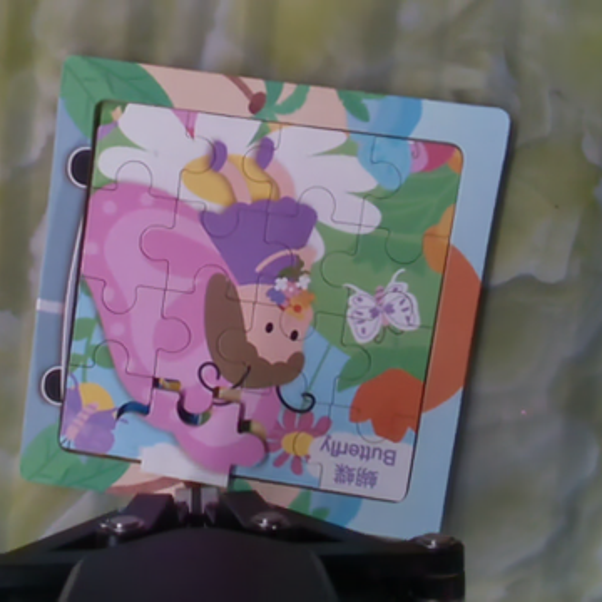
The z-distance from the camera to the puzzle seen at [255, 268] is 0.256 metres.
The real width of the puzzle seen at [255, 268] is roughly 0.147 metres.
